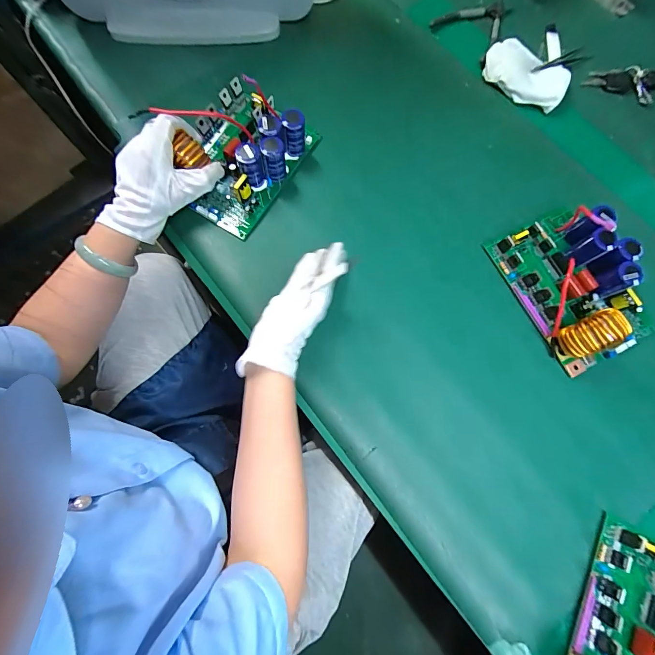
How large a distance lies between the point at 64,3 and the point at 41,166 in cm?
34.9

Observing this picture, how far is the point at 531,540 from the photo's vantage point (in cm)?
37.1

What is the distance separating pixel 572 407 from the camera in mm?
406

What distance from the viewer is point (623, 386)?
413 millimetres

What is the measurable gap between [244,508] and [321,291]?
0.235 m

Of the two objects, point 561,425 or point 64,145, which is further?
point 64,145

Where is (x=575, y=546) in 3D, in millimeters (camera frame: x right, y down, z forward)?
(268, 237, 367)

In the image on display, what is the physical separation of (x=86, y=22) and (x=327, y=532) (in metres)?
0.799

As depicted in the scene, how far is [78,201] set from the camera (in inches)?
36.32

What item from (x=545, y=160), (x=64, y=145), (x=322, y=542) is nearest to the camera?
(x=322, y=542)

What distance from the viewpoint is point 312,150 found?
477mm

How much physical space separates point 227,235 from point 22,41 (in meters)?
0.496

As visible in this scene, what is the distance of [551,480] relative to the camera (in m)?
0.385

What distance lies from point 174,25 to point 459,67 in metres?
0.430

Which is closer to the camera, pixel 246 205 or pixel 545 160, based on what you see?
pixel 246 205

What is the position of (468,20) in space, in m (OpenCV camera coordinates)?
(0.227, -0.497, 0.549)

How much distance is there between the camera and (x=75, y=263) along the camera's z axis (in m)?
0.397

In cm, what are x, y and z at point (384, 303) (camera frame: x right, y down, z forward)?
(7.4, -3.1, 44.2)

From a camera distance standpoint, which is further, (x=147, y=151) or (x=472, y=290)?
(x=472, y=290)

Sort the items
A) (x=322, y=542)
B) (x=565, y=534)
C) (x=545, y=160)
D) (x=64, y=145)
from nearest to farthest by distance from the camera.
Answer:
(x=565, y=534) → (x=322, y=542) → (x=545, y=160) → (x=64, y=145)

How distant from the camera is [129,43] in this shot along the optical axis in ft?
1.645

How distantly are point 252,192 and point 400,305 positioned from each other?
24.3cm

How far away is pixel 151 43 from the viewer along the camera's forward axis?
502 millimetres
